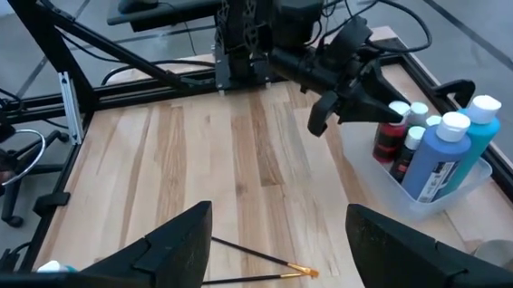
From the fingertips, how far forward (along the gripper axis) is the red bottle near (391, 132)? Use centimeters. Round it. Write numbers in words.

Thirty-one centimetres.

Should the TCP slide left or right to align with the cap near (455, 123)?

Right.

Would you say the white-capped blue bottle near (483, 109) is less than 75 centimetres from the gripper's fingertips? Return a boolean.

True

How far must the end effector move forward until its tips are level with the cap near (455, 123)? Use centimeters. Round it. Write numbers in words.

Twenty-two centimetres.

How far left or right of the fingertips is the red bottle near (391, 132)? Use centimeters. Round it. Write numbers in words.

Right by nineteen centimetres.

